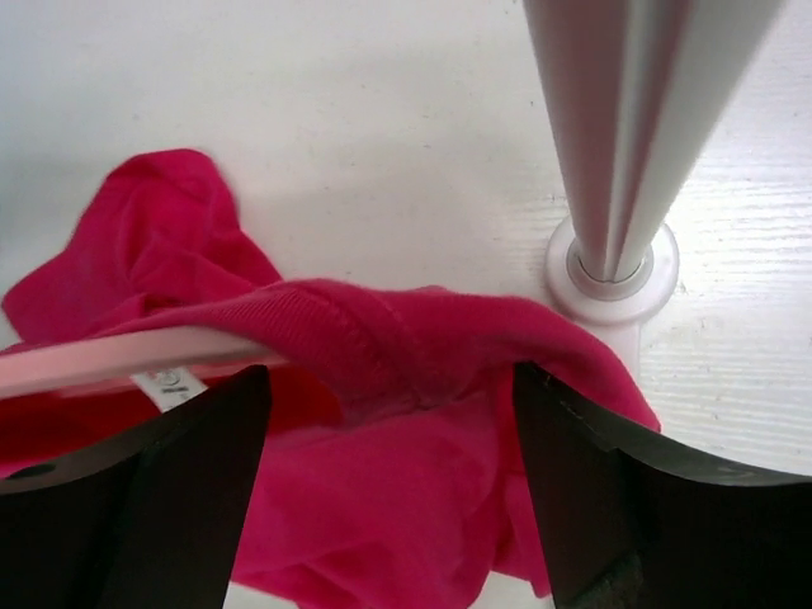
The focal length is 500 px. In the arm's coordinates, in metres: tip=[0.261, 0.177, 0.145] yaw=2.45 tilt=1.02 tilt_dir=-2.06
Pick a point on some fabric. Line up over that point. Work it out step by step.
Fabric: pixel (390, 508)
Going straight down, the gripper lands at: (391, 373)
Gap right in the image ≈ -0.036 m
Gap up in the image ≈ -0.065 m
Image right, in the arm's axes = (cos(yaw), sin(yaw)) = (cos(2.45), sin(2.45)) = (-0.770, 0.638)
Image up, in the arm's axes = (-sin(yaw), cos(yaw)) = (-0.638, -0.770)
Move = gap right × image right + gap up × image up = -0.036 × (-0.770, 0.638) + (-0.065) × (-0.638, -0.770) = (0.069, 0.027) m
Goal = tip + move = (0.261, 0.177) + (0.069, 0.027) = (0.330, 0.204) m
Length of the move = √(0.069² + 0.027²) = 0.074 m
Lined up to begin with (within 0.02 m)? 0.074 ≥ 0.02, so no
